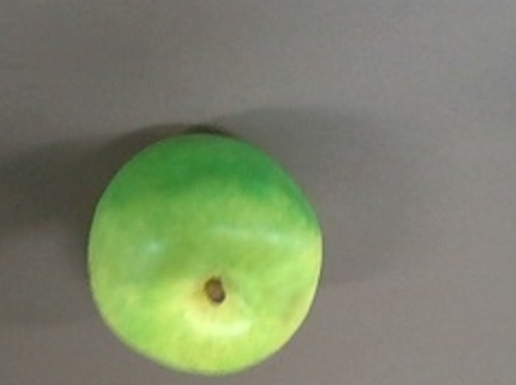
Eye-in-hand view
How wide must the gripper open to fit around the apple? In inches, please. Number only. 3.1
Say the depth of the apple. In inches, please. Number only. 10.6
